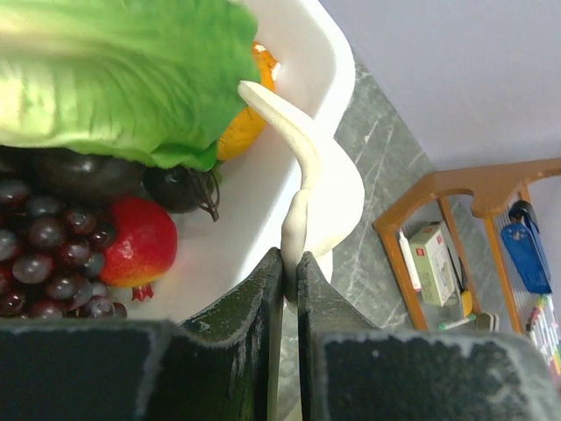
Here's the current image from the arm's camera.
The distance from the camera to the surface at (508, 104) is 0.510m.
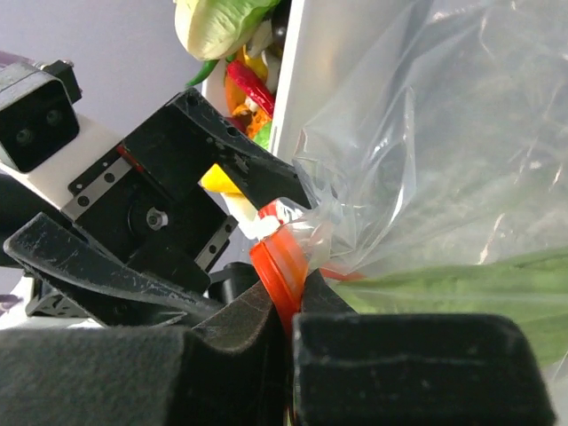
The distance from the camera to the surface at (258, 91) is 0.487m.
